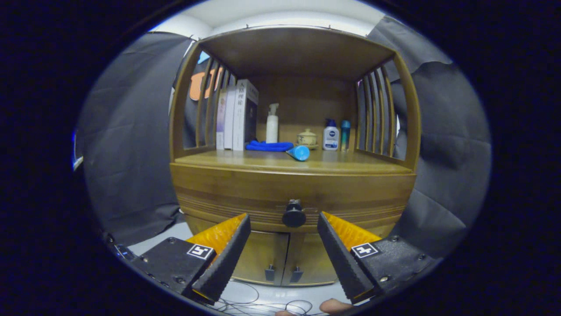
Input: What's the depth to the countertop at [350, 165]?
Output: The camera is 0.259 metres from the countertop at [350, 165].
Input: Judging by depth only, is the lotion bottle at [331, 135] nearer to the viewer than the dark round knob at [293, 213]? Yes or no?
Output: No
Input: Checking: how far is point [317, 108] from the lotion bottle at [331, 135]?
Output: ~0.142 metres
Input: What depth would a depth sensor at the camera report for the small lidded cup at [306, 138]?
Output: Depth: 0.487 metres.
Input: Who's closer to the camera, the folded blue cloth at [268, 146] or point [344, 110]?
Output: That would be the folded blue cloth at [268, 146].
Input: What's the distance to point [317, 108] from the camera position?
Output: Depth: 0.535 metres.
